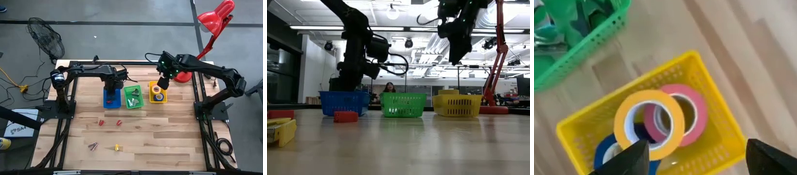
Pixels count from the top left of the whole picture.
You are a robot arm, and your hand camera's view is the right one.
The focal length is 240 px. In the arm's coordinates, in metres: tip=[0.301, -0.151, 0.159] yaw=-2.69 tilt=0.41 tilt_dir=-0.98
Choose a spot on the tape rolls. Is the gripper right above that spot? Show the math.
Tape rolls: pixel (659, 125)
Going straight down, the gripper lands at: (697, 133)
Error right in the picture ≈ -0.036 m
Error up in the picture ≈ 0.008 m
Picture right, in the arm's axes = (cos(yaw), sin(yaw)) = (cos(-2.69), sin(-2.69)) = (-0.900, -0.436)
Picture up, in the arm's axes = (-sin(yaw), cos(yaw)) = (0.436, -0.900)
Move = error right × picture right + error up × picture up = -0.036 × (-0.900, -0.436) + 0.008 × (0.436, -0.900) = (0.036, 0.008) m
Target = tip + move = (0.301, -0.151) + (0.036, 0.008) = (0.337, -0.143) m
Length of the move = √(0.036² + 0.008²) = 0.037 m
Lined up (within 0.02 m)? 0.037 ≥ 0.02, so no
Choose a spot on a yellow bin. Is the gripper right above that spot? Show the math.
Yellow bin: pixel (577, 143)
Going straight down, the gripper lands at: (697, 133)
Error right in the picture ≈ -0.118 m
Error up in the picture ≈ -0.012 m
Picture right, in the arm's axes = (cos(yaw), sin(yaw)) = (cos(-2.69), sin(-2.69)) = (-0.900, -0.436)
Picture up, in the arm's axes = (-sin(yaw), cos(yaw)) = (0.436, -0.900)
Move = error right × picture right + error up × picture up = -0.118 × (-0.900, -0.436) + (-0.012) × (0.436, -0.900) = (0.101, 0.062) m
Target = tip + move = (0.301, -0.151) + (0.101, 0.062) = (0.402, -0.089) m
Length of the move = √(0.101² + 0.062²) = 0.119 m
Lined up (within 0.02 m)? 0.119 ≥ 0.02, so no
